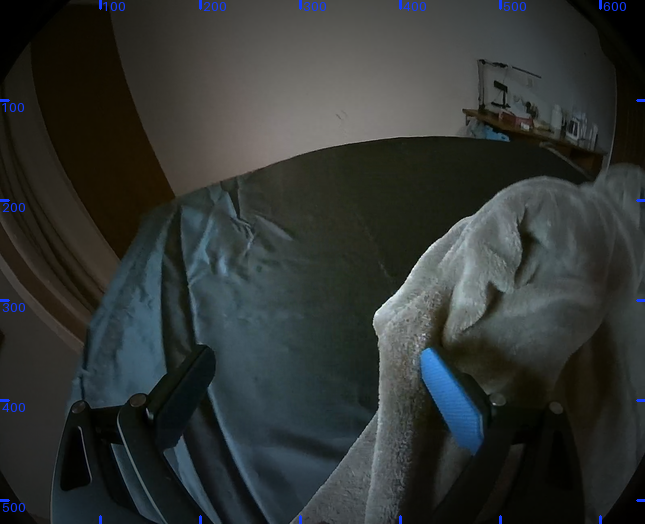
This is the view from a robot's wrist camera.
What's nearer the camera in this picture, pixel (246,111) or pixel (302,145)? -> Pixel (246,111).
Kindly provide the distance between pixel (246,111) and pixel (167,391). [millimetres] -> 1555 mm.
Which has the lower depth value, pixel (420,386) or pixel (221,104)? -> Pixel (420,386).
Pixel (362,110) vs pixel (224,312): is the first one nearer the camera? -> No.
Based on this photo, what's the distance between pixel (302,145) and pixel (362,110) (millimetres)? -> 468 mm.
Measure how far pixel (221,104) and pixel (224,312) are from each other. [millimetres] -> 1418 mm.
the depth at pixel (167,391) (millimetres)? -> 63 mm.
